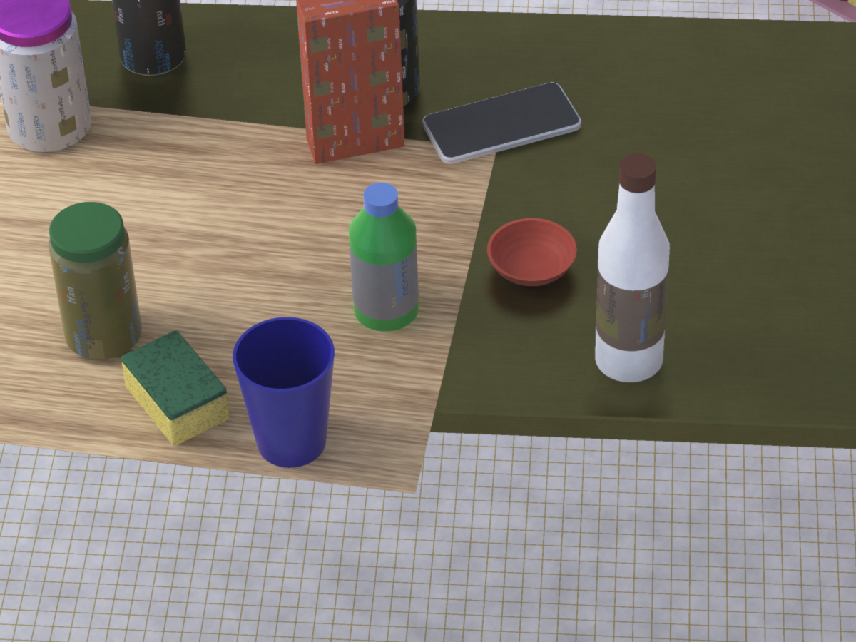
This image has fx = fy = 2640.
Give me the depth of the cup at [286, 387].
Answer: 2.28 metres.
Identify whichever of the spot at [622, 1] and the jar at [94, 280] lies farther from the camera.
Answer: The spot at [622, 1].
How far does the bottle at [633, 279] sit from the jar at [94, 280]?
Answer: 0.46 metres.
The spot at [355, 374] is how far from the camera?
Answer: 2.33 metres.
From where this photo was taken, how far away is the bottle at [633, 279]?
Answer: 2.23 metres.
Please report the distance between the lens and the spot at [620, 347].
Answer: 2.29 metres.
